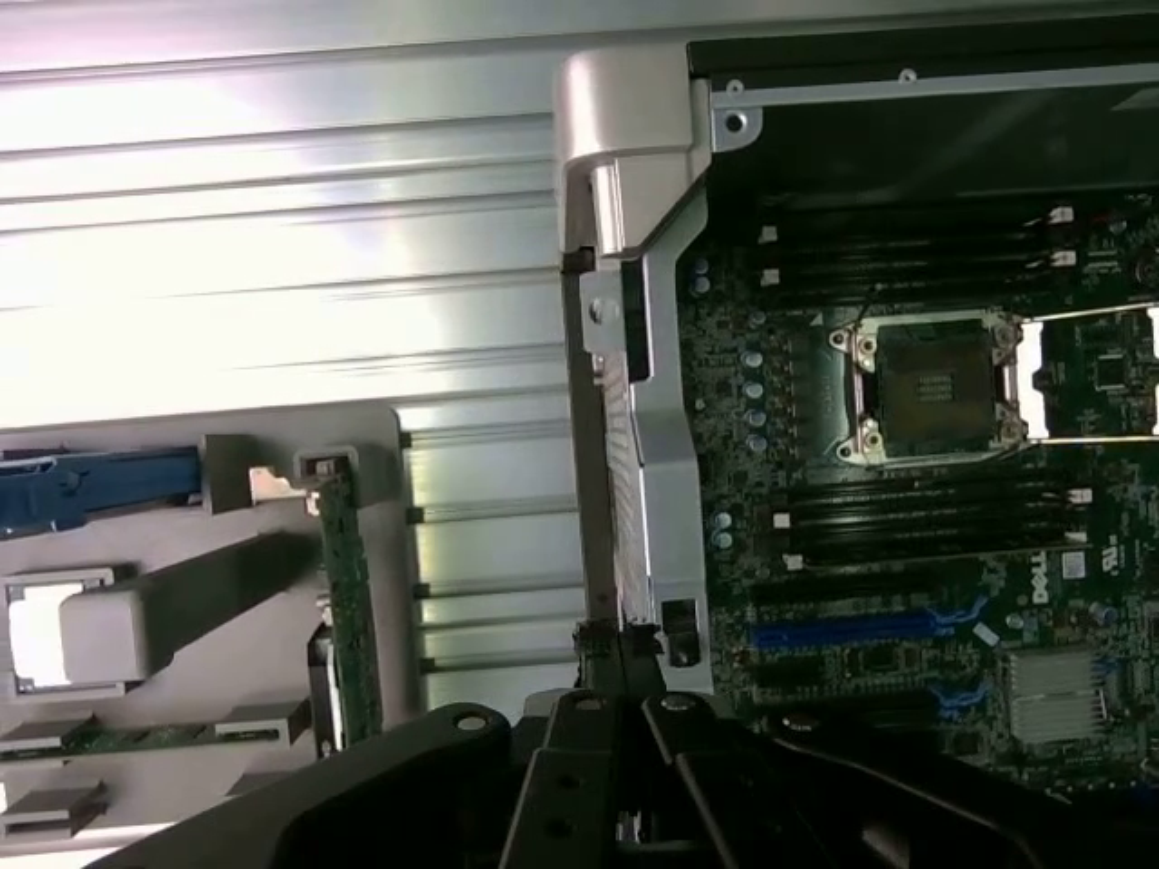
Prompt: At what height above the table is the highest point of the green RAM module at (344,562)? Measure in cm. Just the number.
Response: 7.4

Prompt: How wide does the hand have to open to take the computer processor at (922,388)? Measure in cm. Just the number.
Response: 8.3

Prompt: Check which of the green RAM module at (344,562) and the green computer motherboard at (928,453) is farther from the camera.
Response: green computer motherboard

